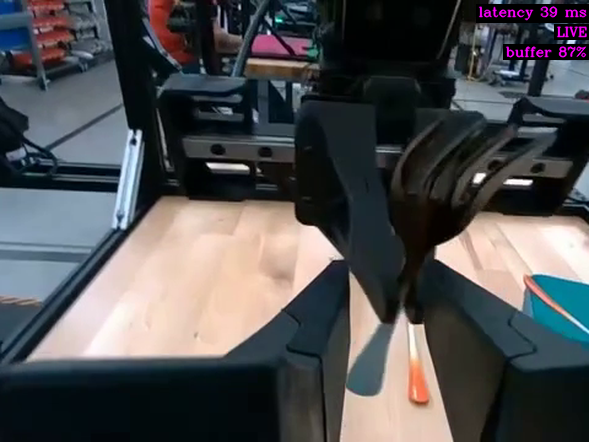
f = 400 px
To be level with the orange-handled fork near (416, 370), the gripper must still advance 215mm.
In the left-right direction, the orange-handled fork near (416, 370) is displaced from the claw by 58mm to the right.
